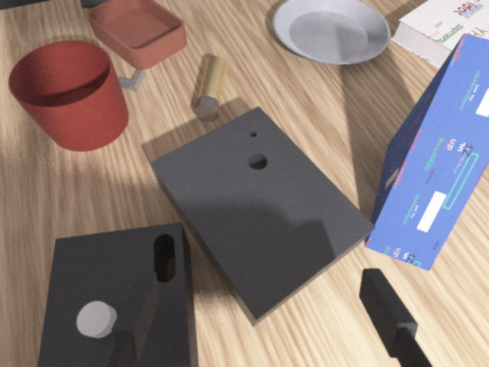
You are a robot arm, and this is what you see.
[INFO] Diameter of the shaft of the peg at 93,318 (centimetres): 1.7 centimeters
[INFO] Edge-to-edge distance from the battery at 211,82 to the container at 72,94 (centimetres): 6.4 centimeters
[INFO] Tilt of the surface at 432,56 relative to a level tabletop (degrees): 89 degrees
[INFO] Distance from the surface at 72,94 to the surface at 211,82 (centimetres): 13.7 centimeters
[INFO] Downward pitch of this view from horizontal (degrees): 60 degrees
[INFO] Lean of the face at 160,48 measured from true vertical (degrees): 0 degrees
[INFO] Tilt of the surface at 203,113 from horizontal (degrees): 90 degrees
